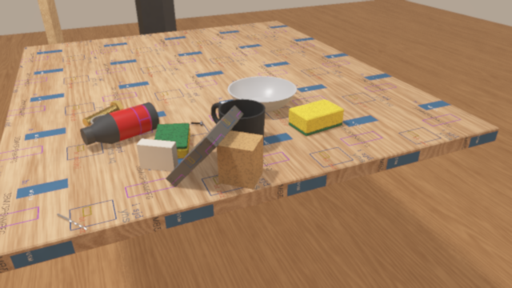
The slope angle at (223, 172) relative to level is 90°.
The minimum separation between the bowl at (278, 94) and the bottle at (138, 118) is 0.151 m.
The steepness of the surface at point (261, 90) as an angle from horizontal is 44°.
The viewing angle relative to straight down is 61°.
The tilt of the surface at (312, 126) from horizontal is 89°.
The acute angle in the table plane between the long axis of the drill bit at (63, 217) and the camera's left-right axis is 30°.
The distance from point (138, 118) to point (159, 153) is 0.122 m.
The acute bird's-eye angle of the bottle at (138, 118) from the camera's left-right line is 41°.
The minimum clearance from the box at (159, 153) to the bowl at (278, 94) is 0.198 m.
